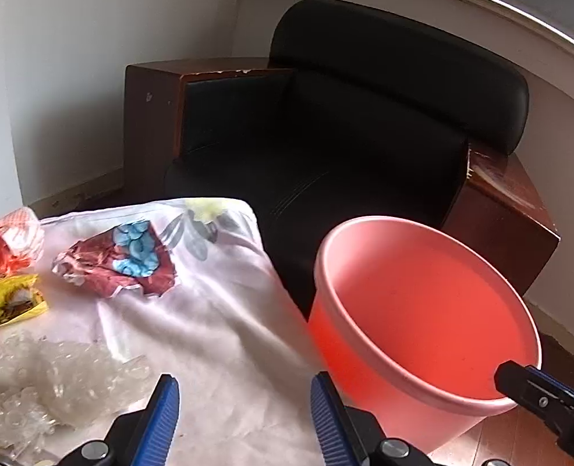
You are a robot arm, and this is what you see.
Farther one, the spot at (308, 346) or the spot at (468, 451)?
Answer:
spot at (468, 451)
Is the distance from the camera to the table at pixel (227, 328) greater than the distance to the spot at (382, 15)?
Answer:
No.
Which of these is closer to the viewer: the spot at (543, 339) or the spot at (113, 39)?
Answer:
spot at (113, 39)
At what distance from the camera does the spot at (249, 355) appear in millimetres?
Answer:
228
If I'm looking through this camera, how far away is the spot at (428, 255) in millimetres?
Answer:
378
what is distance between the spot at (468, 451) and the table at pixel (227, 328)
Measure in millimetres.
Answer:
810
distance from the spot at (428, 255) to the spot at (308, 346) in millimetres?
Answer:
209
